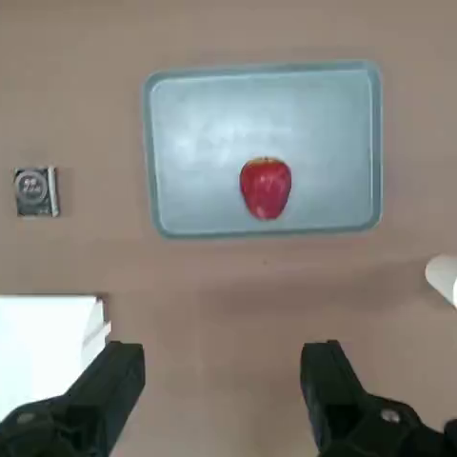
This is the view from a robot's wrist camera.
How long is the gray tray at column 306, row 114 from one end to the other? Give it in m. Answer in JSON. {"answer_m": 0.354}
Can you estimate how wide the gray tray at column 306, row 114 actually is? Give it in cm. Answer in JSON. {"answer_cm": 24.9}
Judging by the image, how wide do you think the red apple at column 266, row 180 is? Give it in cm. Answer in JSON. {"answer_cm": 6.7}
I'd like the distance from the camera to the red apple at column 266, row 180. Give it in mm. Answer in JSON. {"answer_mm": 488}
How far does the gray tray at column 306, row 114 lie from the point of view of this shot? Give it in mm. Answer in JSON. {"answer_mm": 549}
